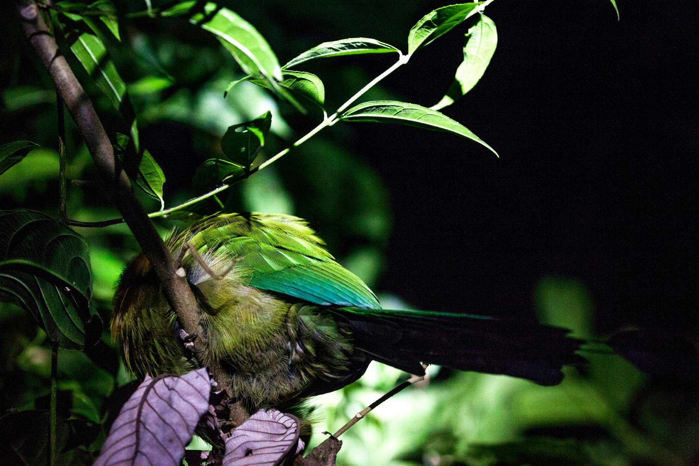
<question>Is the sleeping bird in excess of 30 centimetres from the lens? Answer yes or no.</question>
<answer>Yes.</answer>
<question>Compared with the point at column 374, row 15, is the point at column 262, row 367 closer to the camera? Answer yes or no.</question>
<answer>Yes.</answer>
<question>Need depth of the point at column 382, row 337 from the camera. Write numbers in words.</question>
<answer>Forty-four centimetres.</answer>
